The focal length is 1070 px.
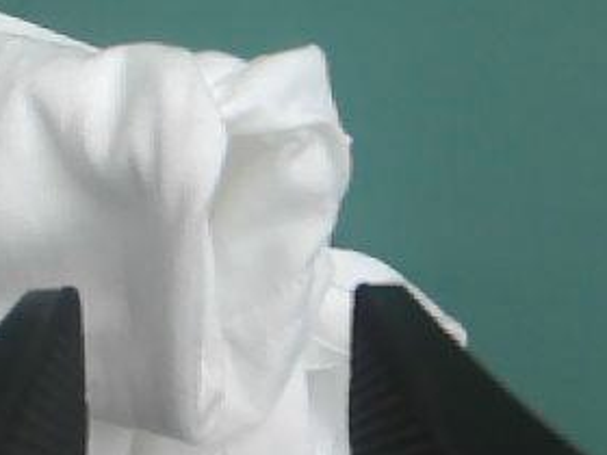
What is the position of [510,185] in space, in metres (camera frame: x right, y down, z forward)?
(0.047, -0.010, 0.253)

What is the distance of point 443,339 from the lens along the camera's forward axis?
0.11m

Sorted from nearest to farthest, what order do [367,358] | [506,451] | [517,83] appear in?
[506,451]
[367,358]
[517,83]

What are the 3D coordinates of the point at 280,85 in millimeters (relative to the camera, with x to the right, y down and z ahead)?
(-4, -24, 178)

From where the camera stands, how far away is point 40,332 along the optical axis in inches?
4.16

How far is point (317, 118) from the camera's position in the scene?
18.4cm

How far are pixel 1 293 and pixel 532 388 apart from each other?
0.411ft

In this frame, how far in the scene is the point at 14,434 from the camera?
0.09m

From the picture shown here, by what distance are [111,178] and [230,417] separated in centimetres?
5.1

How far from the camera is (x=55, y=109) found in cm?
16.9

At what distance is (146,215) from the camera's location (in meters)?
0.17

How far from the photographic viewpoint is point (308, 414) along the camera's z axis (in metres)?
0.21

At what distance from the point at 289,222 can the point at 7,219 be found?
0.05 m

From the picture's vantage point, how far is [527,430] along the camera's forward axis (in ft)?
0.30

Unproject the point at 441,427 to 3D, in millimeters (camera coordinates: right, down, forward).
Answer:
(11, 16, 91)

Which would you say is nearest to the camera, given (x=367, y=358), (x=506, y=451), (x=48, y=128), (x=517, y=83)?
(x=506, y=451)

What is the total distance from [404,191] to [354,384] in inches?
5.14

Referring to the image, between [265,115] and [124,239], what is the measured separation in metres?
0.03

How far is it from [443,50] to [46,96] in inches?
4.39

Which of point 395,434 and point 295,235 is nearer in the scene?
point 395,434

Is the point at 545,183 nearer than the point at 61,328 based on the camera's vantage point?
No

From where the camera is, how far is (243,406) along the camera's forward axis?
0.20 meters
